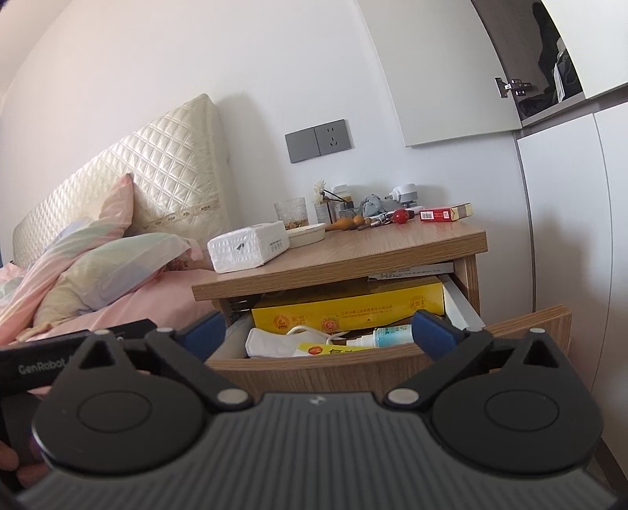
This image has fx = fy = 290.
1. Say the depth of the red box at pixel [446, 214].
43.6 cm
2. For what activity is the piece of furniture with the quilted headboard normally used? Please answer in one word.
Sleeping
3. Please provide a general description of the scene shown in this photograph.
The photograph shows a bedroom in which a wooden bedside table with an open drawer stands between a bed and white cabinets. Various small items rest on top of the table and inside the drawer, and a dark gripper with blue-tipped fingers occupies the foreground. The bed has pastel bedding and a quilted, cream-coloured headboard.
